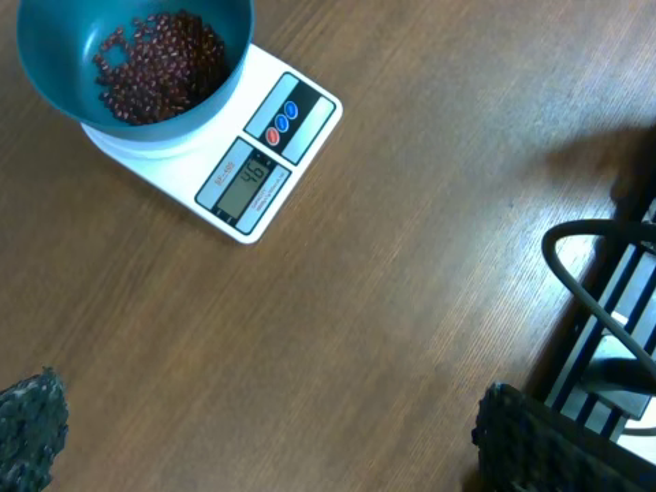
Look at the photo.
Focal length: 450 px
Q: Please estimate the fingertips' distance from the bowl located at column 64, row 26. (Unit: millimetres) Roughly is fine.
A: 369 millimetres
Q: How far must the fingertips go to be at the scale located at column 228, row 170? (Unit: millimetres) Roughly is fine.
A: 301 millimetres
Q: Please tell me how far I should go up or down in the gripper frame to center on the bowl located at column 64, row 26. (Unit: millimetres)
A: up by 76 millimetres
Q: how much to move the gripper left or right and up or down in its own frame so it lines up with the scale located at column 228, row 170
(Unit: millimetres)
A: left by 43 millimetres, down by 35 millimetres
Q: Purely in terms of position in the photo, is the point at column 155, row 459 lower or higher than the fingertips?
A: lower
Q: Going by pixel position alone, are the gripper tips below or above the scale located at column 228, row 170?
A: below
